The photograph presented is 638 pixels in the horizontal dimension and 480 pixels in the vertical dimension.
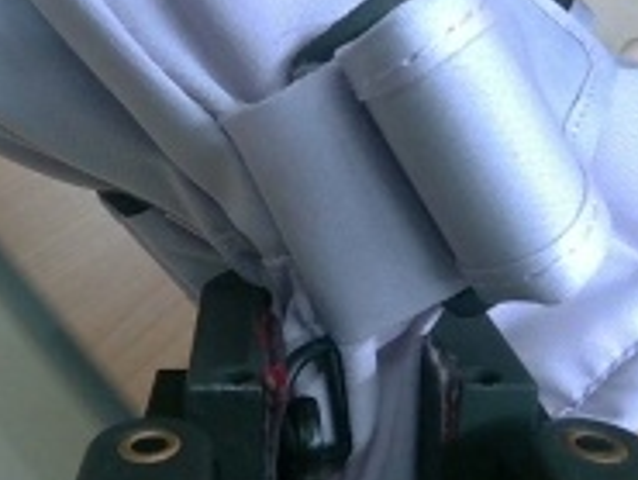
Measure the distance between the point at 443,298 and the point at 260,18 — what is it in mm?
36

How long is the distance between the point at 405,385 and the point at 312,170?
0.096 feet

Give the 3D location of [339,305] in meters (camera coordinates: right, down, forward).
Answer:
(0.002, 0.007, 0.084)

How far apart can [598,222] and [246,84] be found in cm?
4.0

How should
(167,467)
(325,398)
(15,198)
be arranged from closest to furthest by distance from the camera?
(167,467) → (325,398) → (15,198)

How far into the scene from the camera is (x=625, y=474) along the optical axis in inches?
2.72

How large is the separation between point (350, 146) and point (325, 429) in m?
0.03

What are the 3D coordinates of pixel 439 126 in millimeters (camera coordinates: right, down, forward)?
(11, -11, 74)

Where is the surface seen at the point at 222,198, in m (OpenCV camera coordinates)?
(-0.011, -0.005, 0.086)

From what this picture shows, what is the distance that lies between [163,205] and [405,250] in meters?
0.03

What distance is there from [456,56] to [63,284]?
0.19 metres

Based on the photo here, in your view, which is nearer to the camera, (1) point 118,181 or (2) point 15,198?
(1) point 118,181

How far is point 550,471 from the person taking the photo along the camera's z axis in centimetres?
6.9

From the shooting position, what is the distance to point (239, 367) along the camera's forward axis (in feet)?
0.26

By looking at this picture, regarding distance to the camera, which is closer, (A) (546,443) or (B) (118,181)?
(A) (546,443)

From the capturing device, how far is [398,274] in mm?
83

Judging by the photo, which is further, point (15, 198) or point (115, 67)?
point (15, 198)

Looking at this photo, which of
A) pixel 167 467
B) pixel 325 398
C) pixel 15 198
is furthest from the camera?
pixel 15 198

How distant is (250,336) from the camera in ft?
0.28

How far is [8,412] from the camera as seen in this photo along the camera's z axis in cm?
20.5

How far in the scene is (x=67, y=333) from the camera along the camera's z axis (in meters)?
0.22

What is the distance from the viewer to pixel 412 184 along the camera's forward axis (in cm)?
8.1

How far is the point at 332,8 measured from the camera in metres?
0.08
